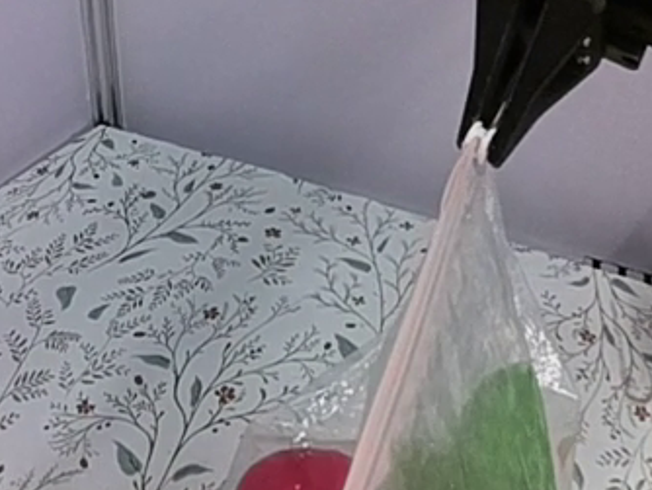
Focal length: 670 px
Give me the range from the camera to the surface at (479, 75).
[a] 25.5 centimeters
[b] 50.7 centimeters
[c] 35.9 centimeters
a

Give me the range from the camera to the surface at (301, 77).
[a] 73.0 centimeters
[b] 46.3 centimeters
a

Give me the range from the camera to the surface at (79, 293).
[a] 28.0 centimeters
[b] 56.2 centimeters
b

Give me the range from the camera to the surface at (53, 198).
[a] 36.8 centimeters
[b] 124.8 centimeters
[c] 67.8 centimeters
c

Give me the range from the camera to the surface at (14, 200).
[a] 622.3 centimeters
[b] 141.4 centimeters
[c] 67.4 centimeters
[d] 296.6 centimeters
c

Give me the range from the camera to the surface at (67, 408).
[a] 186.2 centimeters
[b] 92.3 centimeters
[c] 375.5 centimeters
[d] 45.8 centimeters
d

